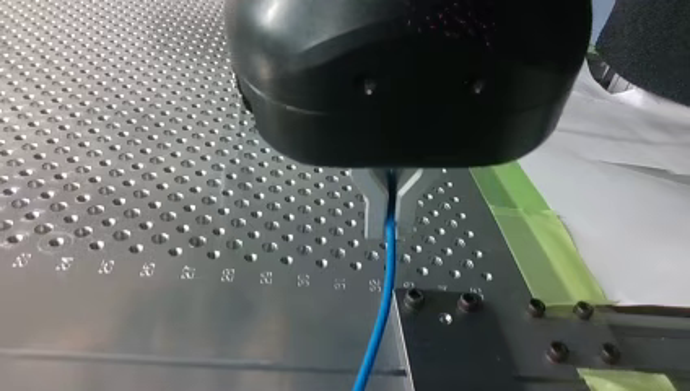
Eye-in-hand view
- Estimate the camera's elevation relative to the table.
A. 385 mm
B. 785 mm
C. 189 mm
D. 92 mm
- C.
